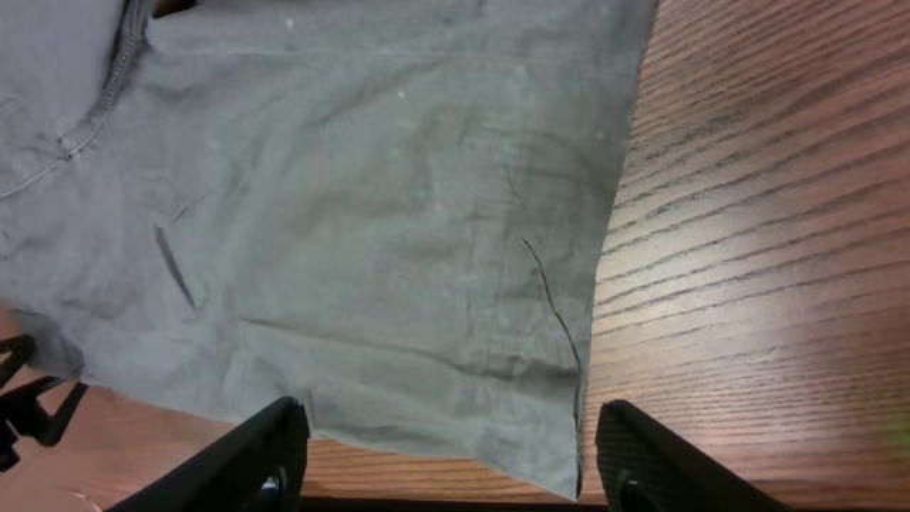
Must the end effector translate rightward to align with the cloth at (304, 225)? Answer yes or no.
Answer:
No
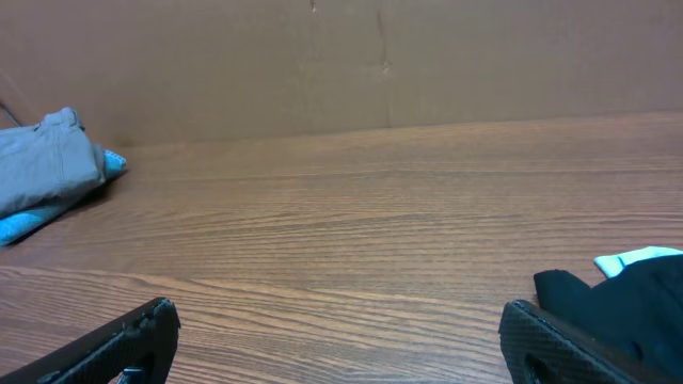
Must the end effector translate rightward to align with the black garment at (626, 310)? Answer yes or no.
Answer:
Yes
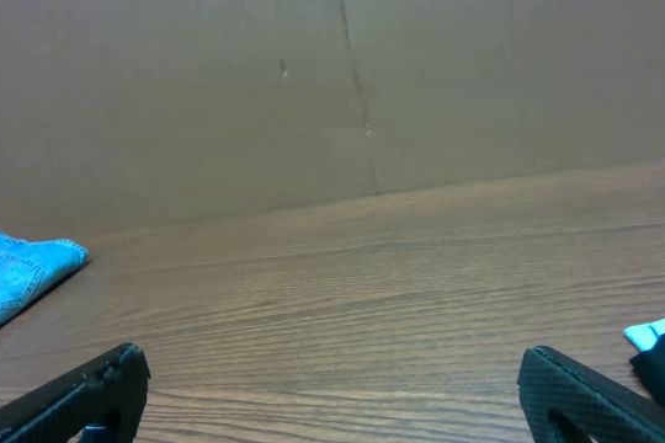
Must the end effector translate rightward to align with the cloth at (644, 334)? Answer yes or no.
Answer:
Yes
